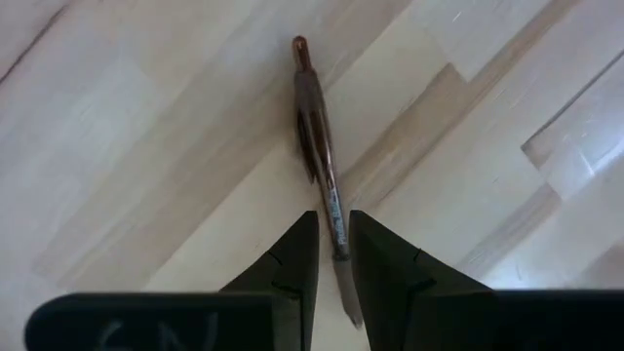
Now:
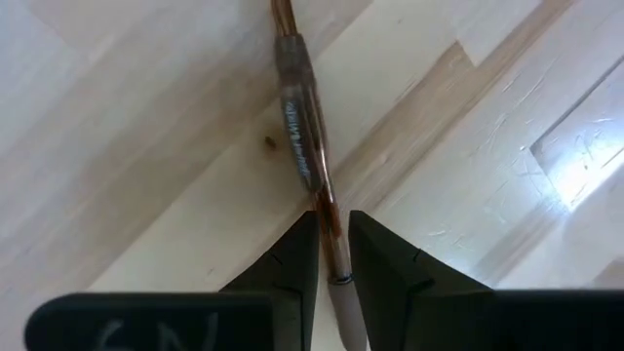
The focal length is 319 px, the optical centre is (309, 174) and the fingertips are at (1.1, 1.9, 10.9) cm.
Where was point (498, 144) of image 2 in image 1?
[491, 144]
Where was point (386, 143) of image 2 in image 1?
[393, 146]
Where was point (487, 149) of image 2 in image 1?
[482, 148]
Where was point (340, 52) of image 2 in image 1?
[353, 77]
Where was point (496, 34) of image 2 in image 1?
[484, 55]
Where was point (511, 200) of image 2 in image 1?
[506, 191]
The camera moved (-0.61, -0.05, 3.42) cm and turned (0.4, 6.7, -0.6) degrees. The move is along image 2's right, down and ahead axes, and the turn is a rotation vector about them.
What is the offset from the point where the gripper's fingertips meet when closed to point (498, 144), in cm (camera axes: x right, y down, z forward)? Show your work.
Same point in image 1: (491, 144)
Lens distortion: small
Corrected for the turn = (491, 144) rotated by (-0.4, -6.7, 0.6) degrees = (445, 149)
Shift in x = 445 - 498 = -53 px
Pixels from centre = 445 - 309 = 136 px
Depth = (focal length * move right - pixels from centre * move ahead) / shift = (319 * (-0.61) - 136 * 3.42) / (-53) = (-194.59 - 465.12) / (-53) = -659.71 / (-53) = 12.4 cm
Right of the camera = (x - centre x) * depth / focal length = (498 - 309) * 12.4 / 319 = 7.3 cm
Down from the camera = (y - centre y) * depth / focal length = (144 - 174) * 12.4 / 319 = -1.2 cm
From the fingertips = (right, down, depth) - fingertips = (7.3, -1.2, 12.4) - (1.1, 1.9, 10.9) = (6.2, -3.1, 1.5) cm
If I closed now, would that point be between the fingertips? no
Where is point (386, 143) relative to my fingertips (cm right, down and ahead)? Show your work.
Same point in image 1: (393, 146)
Lens distortion: small
Corrected for the turn = (393, 146) rotated by (-0.4, -6.7, 0.6) degrees = (354, 150)
Shift in x = 354 - 386 = -32 px
Pixels from centre = 354 - 309 = 45 px
Depth = (focal length * move right - pixels from centre * move ahead) / shift = (319 * (-0.61) - 45 * 3.42) / (-32) = (-194.59 - 153.9) / (-32) = -348.49 / (-32) = 10.9 cm
Right of the camera = (x - centre x) * depth / focal length = (386 - 309) * 10.9 / 319 = 2.6 cm
Down from the camera = (y - centre y) * depth / focal length = (143 - 174) * 10.9 / 319 = -1.1 cm
From the fingertips = (right, down, depth) - fingertips = (2.6, -1.1, 10.9) - (1.1, 1.9, 10.9) = (1.5, -3.0, 0.0) cm
If I closed now, would that point be between the fingertips? no
